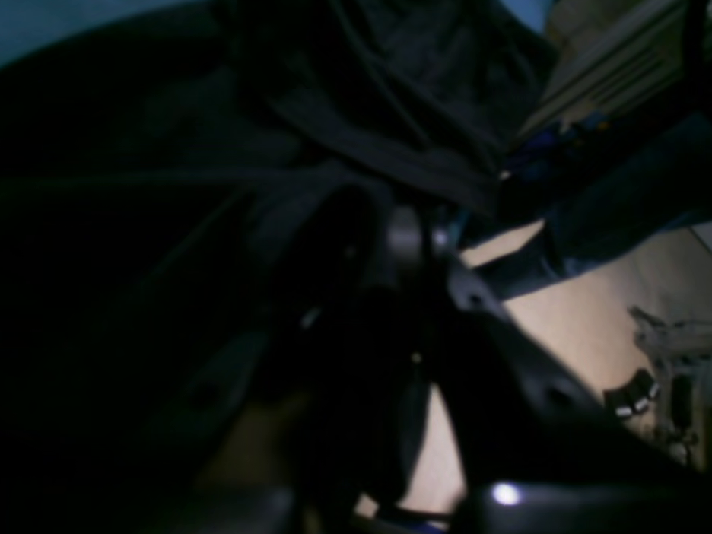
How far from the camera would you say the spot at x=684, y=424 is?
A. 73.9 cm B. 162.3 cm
B. 162.3 cm
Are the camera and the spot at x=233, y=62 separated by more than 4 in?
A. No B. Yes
B. Yes
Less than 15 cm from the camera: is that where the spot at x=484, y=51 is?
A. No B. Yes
A. No
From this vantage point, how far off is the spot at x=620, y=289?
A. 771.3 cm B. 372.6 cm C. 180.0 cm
C. 180.0 cm
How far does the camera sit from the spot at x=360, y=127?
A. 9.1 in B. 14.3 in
A. 9.1 in
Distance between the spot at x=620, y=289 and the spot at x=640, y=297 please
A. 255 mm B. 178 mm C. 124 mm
B. 178 mm
